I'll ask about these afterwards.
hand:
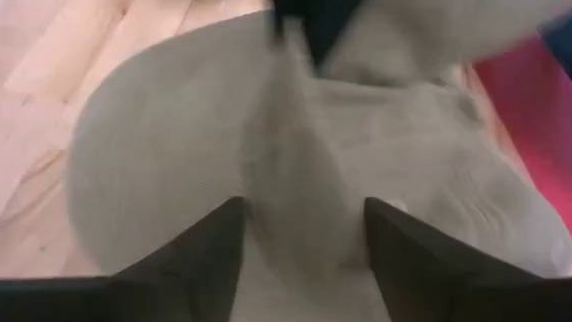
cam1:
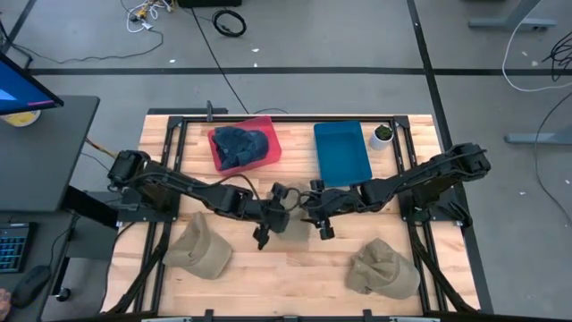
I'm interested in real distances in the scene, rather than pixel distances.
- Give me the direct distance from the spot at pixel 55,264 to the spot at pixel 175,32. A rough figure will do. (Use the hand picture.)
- About 8 inches, straight-line.
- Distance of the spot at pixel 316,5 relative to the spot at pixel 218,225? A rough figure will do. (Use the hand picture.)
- It's about 3 inches.
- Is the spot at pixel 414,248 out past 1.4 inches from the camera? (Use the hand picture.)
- Yes
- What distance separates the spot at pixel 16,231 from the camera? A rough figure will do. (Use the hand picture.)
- About 7 inches.
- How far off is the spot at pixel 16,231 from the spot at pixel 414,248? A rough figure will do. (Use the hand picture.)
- Straight line: 8 inches.
